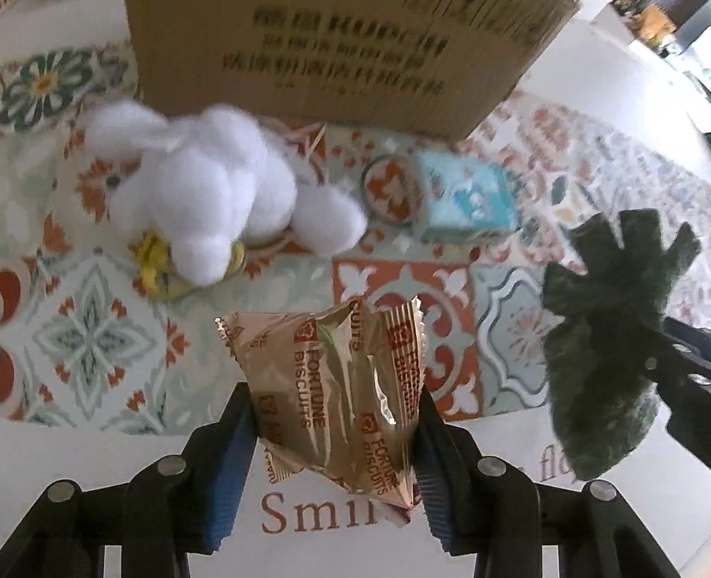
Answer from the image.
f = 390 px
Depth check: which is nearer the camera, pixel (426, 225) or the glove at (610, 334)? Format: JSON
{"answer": "glove at (610, 334)"}

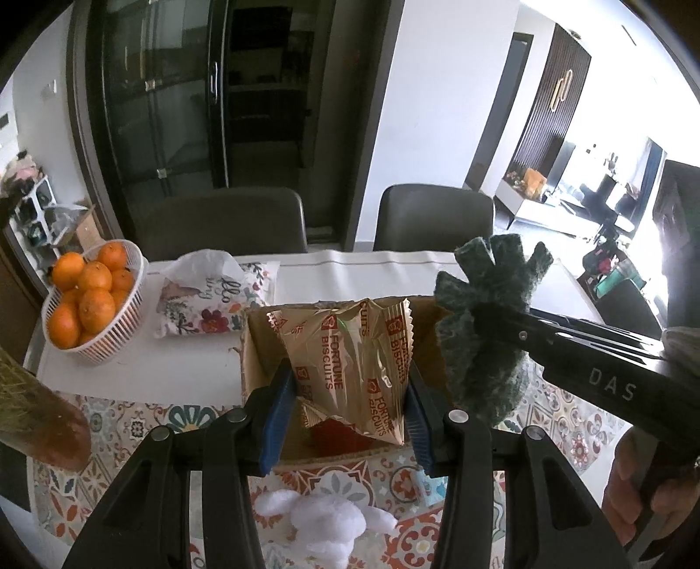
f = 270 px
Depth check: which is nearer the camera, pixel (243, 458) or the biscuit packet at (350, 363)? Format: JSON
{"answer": "pixel (243, 458)"}

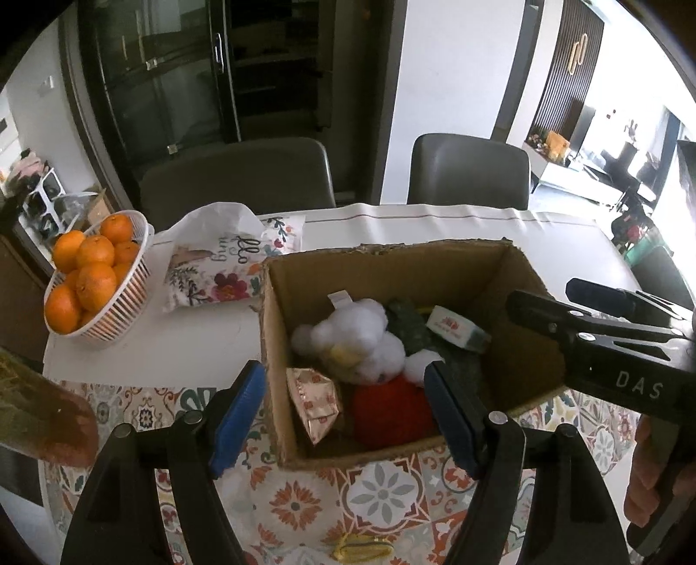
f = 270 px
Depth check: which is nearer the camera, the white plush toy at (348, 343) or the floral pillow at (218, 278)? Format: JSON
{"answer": "white plush toy"}

